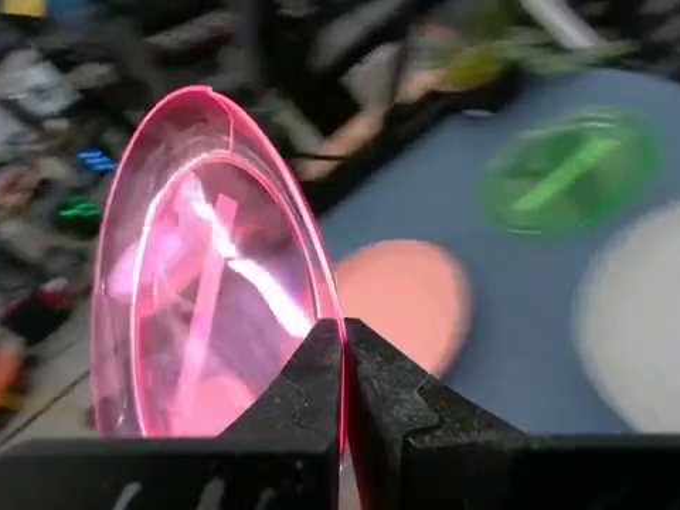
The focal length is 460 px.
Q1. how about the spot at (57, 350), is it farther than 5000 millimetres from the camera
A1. Nope

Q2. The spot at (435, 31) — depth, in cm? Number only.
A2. 57.7

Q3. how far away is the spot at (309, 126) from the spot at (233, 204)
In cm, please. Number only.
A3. 81.5

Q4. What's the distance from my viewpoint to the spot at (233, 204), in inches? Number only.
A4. 6.6

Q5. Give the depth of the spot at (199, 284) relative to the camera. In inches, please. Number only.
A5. 6.8

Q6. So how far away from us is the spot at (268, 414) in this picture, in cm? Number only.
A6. 6.1

